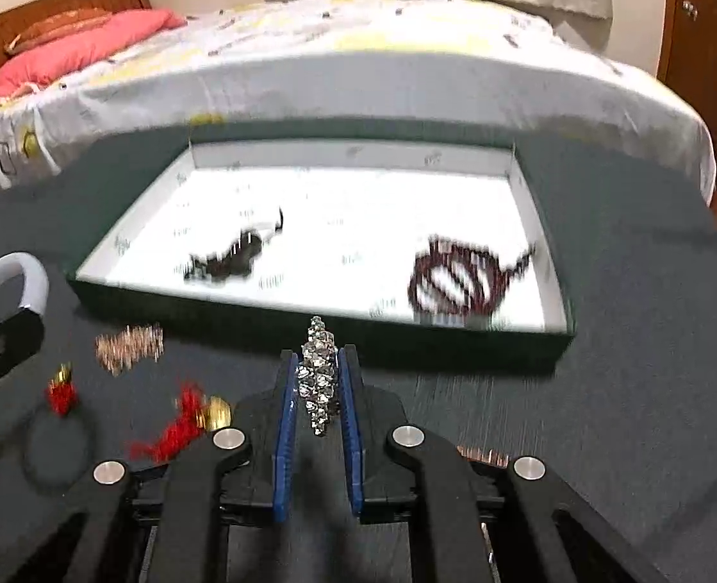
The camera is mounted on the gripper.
- crystal brooch pixel: (x=318, y=380)
- greater camera distance (the surface at (x=528, y=390), the surface at (x=109, y=254)): the surface at (x=109, y=254)
- camera depth of the surface at (x=408, y=353): 0.211 m
